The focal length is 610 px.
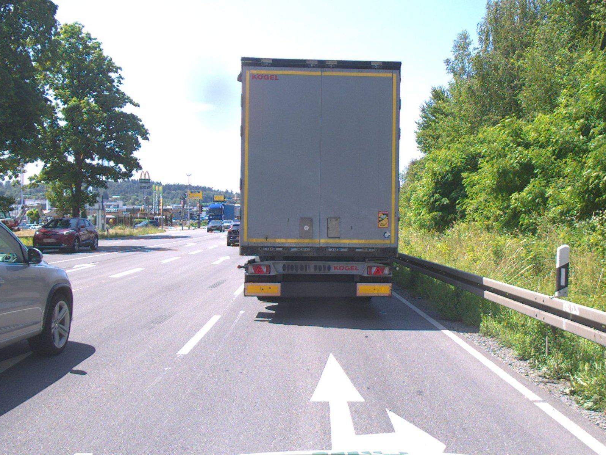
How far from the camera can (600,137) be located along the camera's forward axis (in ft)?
47.3

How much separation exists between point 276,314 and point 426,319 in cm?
248

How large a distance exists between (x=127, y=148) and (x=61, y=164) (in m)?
5.80

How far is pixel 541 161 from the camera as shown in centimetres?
1884

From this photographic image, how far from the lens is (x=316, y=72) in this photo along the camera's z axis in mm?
9637

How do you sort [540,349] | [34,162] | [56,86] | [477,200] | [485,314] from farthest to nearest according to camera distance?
[56,86] > [34,162] > [477,200] > [485,314] > [540,349]

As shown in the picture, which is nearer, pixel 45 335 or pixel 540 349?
pixel 45 335

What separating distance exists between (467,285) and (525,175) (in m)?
12.1

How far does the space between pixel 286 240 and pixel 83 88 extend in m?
49.9

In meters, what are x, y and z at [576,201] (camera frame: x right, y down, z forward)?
(7.61, -0.69, 16.75)

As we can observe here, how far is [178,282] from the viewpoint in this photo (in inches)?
616

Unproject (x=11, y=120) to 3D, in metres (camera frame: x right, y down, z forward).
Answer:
(-15.07, -5.31, 32.34)

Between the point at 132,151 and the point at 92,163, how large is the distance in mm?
5058

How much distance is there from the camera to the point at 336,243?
384 inches

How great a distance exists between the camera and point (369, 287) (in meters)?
9.74

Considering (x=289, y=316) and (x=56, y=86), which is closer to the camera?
(x=289, y=316)

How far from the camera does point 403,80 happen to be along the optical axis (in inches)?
383

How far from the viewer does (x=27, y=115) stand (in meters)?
36.0

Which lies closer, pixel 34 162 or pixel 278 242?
pixel 278 242

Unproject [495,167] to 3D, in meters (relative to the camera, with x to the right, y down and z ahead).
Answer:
(6.52, -1.94, 20.47)

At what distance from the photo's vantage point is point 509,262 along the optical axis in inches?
634

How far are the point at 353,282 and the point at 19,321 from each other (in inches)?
227

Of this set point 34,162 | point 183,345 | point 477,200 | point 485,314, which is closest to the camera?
point 183,345
